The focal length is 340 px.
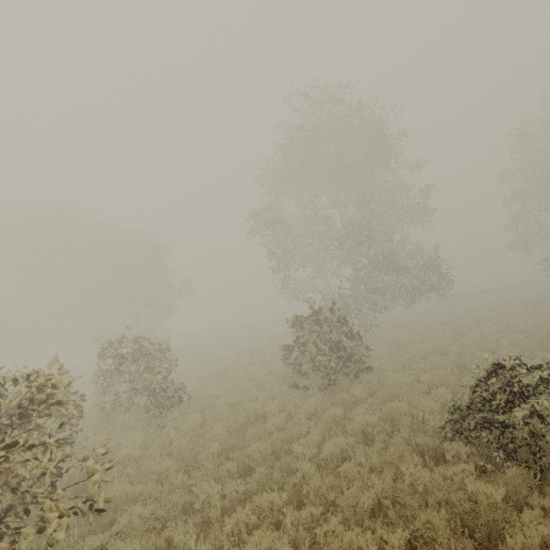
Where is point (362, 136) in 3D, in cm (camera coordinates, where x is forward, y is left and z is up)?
(2141, -552, 876)

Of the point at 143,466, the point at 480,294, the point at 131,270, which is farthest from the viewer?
the point at 480,294

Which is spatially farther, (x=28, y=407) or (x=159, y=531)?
(x=159, y=531)

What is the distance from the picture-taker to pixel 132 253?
105 ft

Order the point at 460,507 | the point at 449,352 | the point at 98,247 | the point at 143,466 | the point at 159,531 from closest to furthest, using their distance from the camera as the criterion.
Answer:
1. the point at 460,507
2. the point at 159,531
3. the point at 143,466
4. the point at 449,352
5. the point at 98,247

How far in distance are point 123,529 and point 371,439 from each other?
19.8 ft

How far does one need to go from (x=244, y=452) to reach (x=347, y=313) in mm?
14643

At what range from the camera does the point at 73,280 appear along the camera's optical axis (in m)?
33.9

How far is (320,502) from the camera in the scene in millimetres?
6289

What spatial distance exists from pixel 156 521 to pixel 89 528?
162cm

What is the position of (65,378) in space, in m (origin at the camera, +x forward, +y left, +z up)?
(5.38, 3.29, -1.62)

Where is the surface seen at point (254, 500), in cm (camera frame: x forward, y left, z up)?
(670, 39, -439)

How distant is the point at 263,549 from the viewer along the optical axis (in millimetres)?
5110

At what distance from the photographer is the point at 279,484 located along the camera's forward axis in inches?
285

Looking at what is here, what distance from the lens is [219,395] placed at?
47.5 ft

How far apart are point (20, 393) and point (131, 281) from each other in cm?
2739

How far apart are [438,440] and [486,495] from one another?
208 cm

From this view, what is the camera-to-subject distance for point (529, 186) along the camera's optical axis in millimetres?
29900

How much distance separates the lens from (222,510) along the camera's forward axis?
6.72 meters

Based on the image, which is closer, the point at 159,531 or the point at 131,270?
the point at 159,531

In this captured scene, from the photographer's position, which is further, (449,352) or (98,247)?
(98,247)
